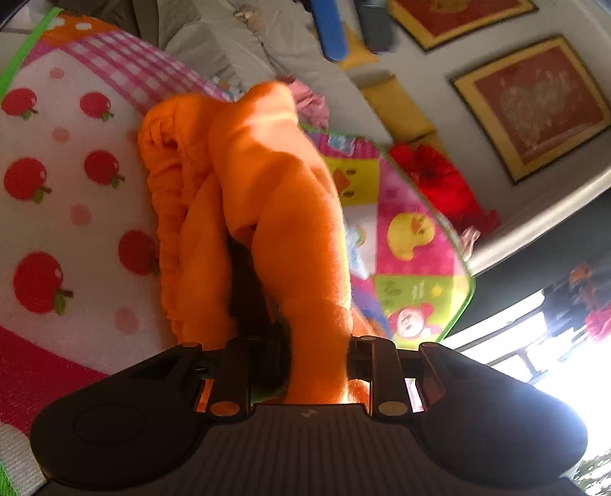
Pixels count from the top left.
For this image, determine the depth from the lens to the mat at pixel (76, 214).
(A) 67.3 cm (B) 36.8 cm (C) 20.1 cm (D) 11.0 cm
D
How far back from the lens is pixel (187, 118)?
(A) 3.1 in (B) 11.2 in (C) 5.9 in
C
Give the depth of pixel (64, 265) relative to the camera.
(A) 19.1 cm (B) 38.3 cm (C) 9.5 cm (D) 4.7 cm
C
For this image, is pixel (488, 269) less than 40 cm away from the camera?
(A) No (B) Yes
A
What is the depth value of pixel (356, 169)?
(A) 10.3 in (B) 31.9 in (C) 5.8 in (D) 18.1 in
B
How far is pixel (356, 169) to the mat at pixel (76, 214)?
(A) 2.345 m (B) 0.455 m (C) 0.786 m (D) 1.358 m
C
